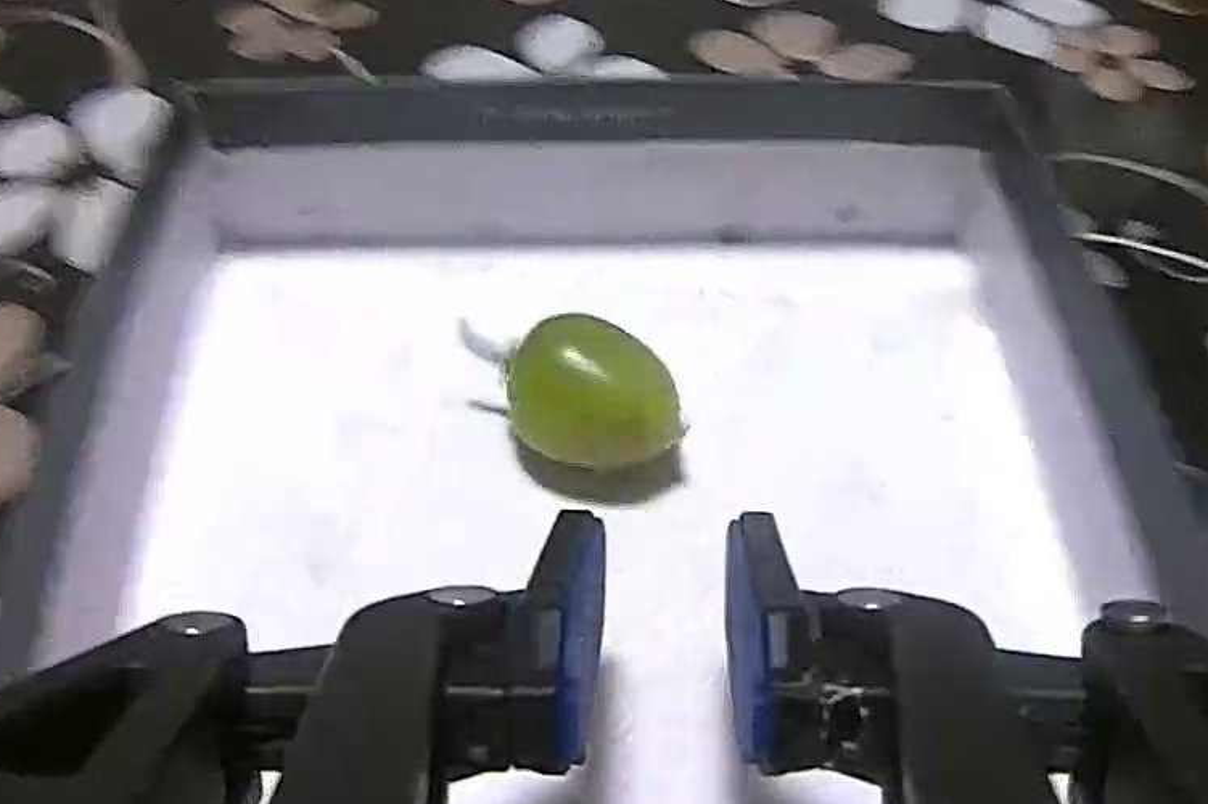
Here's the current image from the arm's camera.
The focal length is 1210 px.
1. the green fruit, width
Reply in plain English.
I'd say 3.0 centimetres.
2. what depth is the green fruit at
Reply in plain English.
The depth is 20.6 centimetres.
